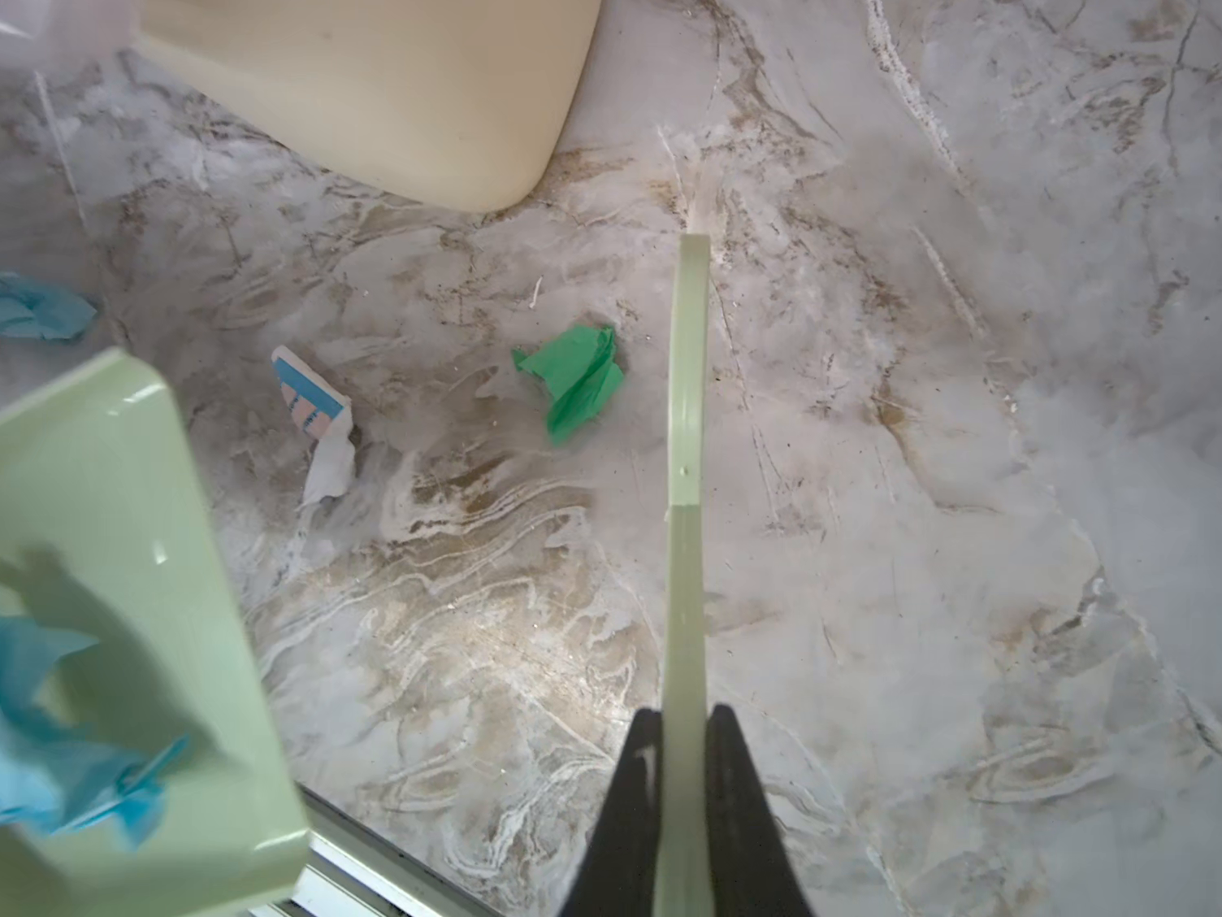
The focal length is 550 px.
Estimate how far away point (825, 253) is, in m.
0.311
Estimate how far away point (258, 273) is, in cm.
35.4
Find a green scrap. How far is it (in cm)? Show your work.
Location: (574, 362)
Opposite edges: (559, 336), (596, 414)
Apparent size = √((596 - 559)² + (414 - 336)²) = 86 px
Actual size ≈ 4.6 cm
Depth = focal length · actual size / apparent size = 550 · 4.6 / 86 = 29.4 cm
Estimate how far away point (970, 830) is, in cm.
28.0
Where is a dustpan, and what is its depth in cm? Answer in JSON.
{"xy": [59, 501], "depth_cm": 15.1}
